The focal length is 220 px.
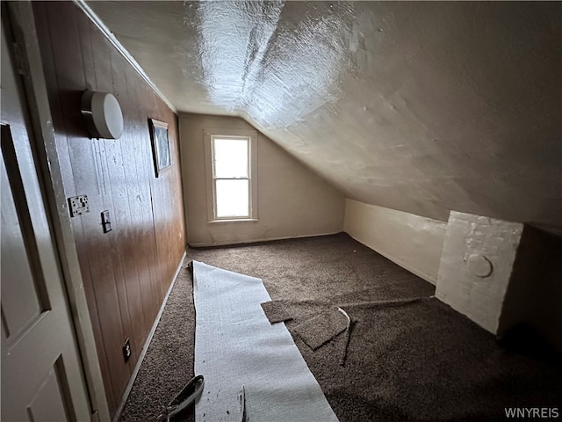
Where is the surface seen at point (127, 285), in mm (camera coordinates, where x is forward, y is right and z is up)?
(1353, -942, -456)

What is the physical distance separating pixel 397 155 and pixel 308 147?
115 cm

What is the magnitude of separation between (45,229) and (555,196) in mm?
2233

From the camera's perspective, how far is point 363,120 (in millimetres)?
1494

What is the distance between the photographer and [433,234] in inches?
96.6

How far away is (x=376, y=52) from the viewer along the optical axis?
964 mm

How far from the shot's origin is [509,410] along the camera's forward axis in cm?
117

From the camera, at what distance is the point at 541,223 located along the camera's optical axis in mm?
1438

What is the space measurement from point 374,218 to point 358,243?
0.56 metres

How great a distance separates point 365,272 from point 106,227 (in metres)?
2.60

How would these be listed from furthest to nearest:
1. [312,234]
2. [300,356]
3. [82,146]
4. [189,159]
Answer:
[312,234] → [189,159] → [300,356] → [82,146]

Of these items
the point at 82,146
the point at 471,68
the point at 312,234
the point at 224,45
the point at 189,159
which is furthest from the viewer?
the point at 312,234

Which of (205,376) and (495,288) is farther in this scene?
(495,288)

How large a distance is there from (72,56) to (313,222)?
353 cm

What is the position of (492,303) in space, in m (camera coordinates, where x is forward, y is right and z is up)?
(1.70, 1.63, -0.71)

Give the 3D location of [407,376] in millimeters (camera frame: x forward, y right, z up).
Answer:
(1366, 782, -1028)

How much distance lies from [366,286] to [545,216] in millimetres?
1498

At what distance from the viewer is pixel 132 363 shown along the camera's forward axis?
52.9 inches

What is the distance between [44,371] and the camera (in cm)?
66

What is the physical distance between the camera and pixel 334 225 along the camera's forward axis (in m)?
4.15

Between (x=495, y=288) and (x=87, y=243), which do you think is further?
(x=495, y=288)

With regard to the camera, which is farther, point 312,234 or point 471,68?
point 312,234

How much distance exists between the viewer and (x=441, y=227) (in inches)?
93.2
